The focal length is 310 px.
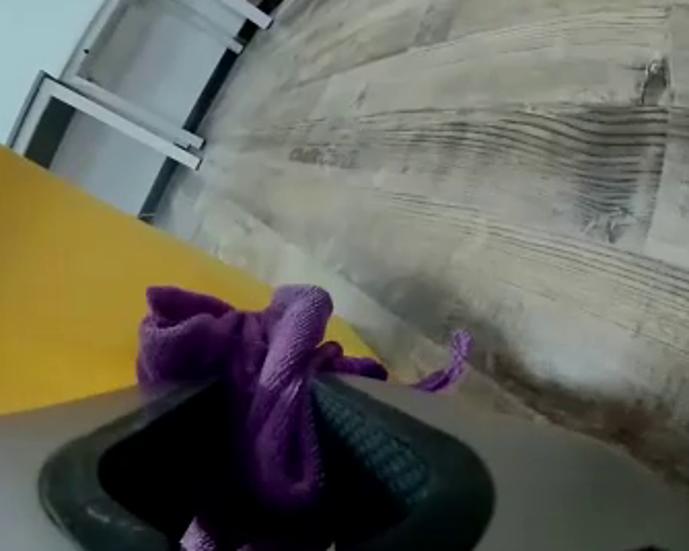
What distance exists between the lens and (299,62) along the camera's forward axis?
2.174 feet

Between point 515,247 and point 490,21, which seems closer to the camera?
point 515,247

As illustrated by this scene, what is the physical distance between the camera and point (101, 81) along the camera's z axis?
1163 mm

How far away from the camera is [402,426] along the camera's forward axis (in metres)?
0.072

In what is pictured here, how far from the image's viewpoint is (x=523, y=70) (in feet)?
0.746

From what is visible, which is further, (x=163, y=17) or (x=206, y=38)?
(x=206, y=38)

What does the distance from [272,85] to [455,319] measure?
82.7 cm

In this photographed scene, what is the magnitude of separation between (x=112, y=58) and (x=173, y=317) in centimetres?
198.7

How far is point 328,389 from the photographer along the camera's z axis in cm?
9.4

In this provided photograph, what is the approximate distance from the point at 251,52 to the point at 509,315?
166.6 cm

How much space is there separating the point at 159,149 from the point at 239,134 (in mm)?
466

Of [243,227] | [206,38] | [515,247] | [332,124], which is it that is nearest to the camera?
[515,247]

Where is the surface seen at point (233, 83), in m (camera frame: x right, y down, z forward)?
(-0.541, -0.989, 1.326)

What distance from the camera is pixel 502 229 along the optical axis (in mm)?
218

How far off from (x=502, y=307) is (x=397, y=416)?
0.517 feet

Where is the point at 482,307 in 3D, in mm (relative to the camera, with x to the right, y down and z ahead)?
(94, 23, 214)

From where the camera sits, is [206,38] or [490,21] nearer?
[490,21]

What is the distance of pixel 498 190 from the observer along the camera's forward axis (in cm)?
22.7

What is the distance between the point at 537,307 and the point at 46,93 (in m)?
1.427

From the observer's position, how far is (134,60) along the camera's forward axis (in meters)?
1.229

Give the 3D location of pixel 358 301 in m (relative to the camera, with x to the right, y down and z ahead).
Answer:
(0.014, 0.024, 0.295)

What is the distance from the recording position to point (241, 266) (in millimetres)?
501

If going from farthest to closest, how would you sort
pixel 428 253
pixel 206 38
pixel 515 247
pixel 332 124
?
1. pixel 206 38
2. pixel 332 124
3. pixel 428 253
4. pixel 515 247
